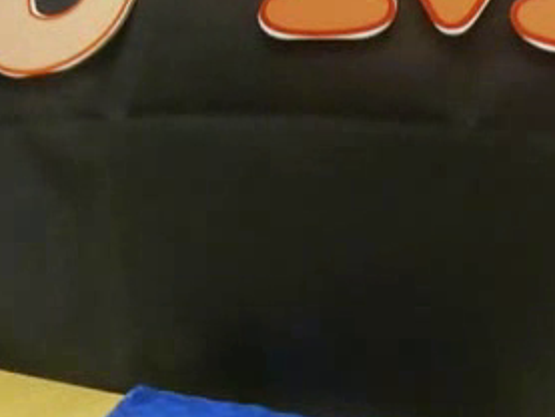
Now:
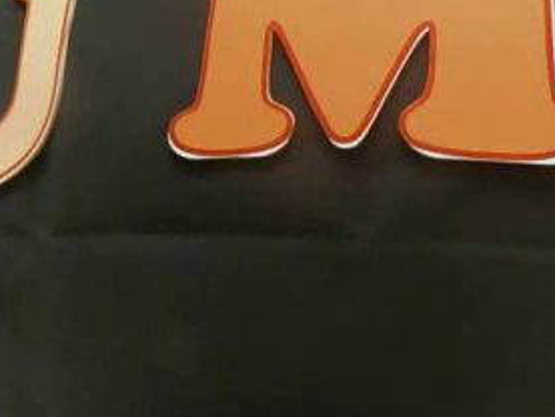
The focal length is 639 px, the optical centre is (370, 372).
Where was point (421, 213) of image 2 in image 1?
[526, 108]
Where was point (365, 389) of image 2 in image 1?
[458, 288]
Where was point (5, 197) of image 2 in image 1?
[74, 80]
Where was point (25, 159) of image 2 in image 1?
[98, 42]
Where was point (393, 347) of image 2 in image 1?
[492, 245]
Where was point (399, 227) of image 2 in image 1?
[506, 119]
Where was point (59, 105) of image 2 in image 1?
out of view
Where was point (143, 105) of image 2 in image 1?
out of view
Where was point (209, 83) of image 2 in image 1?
out of view
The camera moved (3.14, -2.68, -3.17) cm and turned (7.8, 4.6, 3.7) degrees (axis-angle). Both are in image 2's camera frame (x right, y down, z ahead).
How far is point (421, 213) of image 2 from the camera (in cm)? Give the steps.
Same point in image 1: (526, 108)
Lens distortion: too large to triangulate
Depth by eye: about 51.4 cm
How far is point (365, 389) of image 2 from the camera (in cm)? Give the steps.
Same point in image 1: (458, 288)
Lens distortion: too large to triangulate
Depth by eye: about 56.0 cm
